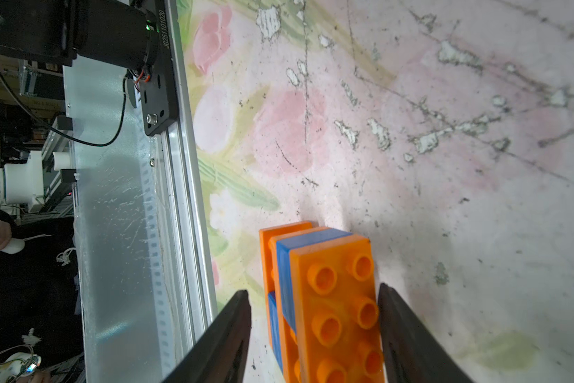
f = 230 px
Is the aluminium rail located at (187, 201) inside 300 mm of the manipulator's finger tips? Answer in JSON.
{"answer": true}
